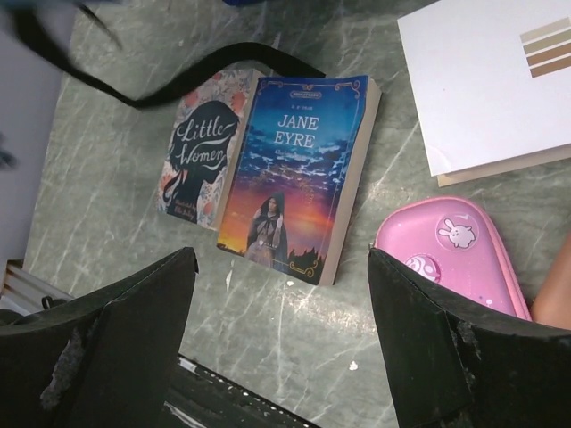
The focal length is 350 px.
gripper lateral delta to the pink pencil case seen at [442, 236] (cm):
13 to the right
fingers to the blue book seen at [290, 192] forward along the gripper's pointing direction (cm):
17
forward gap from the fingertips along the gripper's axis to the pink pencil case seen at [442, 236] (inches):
3
